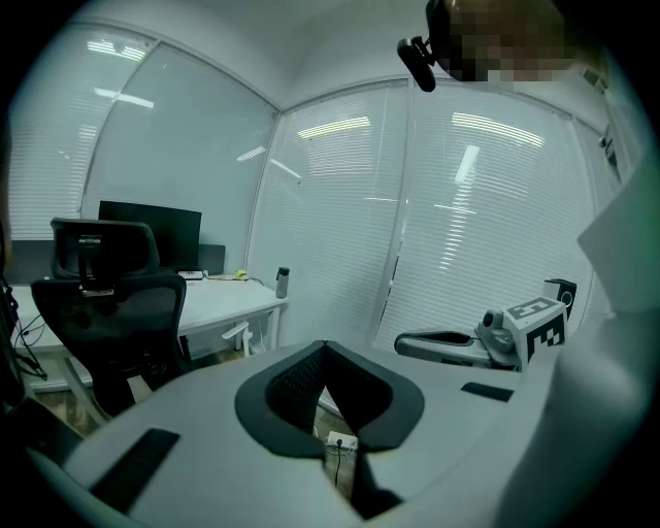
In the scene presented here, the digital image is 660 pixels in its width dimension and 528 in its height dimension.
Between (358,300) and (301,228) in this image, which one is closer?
(358,300)

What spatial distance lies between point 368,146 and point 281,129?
94.1 centimetres

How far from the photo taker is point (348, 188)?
0.838 metres

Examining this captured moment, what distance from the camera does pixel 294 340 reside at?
106.8cm

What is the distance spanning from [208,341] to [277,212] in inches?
51.32

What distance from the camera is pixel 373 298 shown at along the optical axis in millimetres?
786

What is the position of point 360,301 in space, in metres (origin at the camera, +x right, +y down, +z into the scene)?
(0.175, 0.199, 0.822)

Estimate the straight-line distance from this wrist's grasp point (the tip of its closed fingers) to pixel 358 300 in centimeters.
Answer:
75.0

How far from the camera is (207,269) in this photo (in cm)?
99.5

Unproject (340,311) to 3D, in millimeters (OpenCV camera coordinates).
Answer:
(74, 274, 883)

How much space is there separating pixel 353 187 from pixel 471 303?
84.6 centimetres

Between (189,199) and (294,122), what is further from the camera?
(294,122)

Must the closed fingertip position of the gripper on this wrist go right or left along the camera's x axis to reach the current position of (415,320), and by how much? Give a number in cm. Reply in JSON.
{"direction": "right", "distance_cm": 41.5}

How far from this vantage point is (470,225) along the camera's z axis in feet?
1.786

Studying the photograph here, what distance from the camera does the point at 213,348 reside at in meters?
1.169

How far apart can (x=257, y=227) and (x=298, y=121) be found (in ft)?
3.236

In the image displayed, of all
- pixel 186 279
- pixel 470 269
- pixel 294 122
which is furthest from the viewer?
pixel 294 122

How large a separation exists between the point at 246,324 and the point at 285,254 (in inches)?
25.06

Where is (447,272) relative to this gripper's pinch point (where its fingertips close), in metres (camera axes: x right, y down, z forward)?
(0.532, -0.018, 0.497)

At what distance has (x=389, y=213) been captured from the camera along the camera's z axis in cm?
73.4

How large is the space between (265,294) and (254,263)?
0.431m

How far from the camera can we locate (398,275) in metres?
0.719

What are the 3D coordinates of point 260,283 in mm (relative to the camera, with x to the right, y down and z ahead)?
(-548, 147, 1199)

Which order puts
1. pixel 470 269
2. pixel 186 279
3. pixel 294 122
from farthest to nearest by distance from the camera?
1. pixel 294 122
2. pixel 186 279
3. pixel 470 269

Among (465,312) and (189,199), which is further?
(189,199)

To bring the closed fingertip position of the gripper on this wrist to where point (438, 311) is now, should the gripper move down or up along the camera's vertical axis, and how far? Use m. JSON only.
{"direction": "down", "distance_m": 0.167}

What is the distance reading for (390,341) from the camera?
2.420 feet
